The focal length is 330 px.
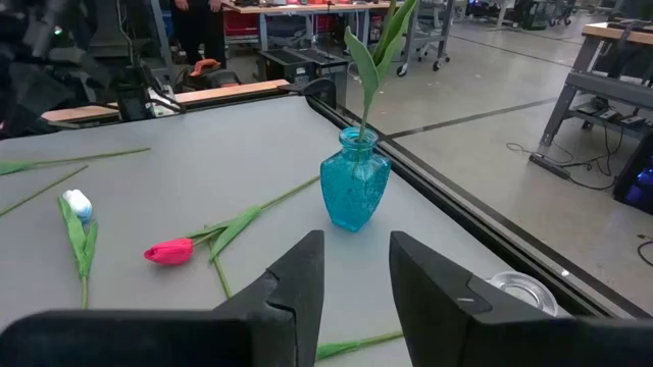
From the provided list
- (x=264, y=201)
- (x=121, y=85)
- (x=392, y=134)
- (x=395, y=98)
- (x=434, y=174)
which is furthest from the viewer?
(x=395, y=98)

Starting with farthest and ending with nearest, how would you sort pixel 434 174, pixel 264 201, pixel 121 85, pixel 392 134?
pixel 392 134
pixel 434 174
pixel 121 85
pixel 264 201

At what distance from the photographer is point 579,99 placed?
2.356m

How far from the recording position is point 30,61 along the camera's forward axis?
0.382m

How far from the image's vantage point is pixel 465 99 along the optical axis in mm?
3143

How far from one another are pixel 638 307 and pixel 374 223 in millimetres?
1530

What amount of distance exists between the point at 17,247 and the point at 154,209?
5.89 inches

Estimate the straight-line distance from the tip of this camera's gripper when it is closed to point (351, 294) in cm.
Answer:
26.2

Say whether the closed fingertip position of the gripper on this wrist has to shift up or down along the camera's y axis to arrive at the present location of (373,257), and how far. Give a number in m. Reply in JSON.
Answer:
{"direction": "down", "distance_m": 0.068}

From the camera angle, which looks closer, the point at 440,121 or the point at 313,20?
the point at 440,121

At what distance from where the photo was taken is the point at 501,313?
0.057 m

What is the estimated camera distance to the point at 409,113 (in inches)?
112.48

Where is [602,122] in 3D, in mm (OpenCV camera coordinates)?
(1835, -417, 2183)

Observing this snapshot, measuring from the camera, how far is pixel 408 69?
12.649ft

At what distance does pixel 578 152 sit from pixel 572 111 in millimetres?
291

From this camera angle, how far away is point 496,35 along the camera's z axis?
17.405 ft

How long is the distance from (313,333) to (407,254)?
0.031m

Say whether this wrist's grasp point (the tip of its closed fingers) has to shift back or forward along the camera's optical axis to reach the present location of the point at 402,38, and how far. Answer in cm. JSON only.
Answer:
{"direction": "forward", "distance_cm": 16.1}

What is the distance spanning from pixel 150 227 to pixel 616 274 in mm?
1855

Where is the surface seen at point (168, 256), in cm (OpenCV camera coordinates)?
(-17.4, 7.8, 35.8)

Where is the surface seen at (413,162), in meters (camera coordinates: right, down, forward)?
(0.568, -0.150, 2.190)

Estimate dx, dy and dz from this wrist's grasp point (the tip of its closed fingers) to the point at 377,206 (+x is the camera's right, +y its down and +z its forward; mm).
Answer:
(53, 9, 323)

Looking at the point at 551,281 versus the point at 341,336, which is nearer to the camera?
the point at 341,336

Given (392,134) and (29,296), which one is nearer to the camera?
(29,296)

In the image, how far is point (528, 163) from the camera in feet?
7.225

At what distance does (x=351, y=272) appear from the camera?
377 mm

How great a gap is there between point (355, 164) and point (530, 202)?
73.12 inches
